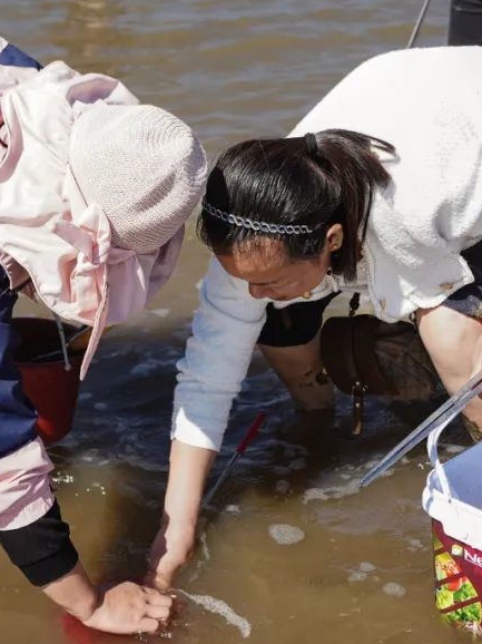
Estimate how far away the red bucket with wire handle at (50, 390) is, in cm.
295.9
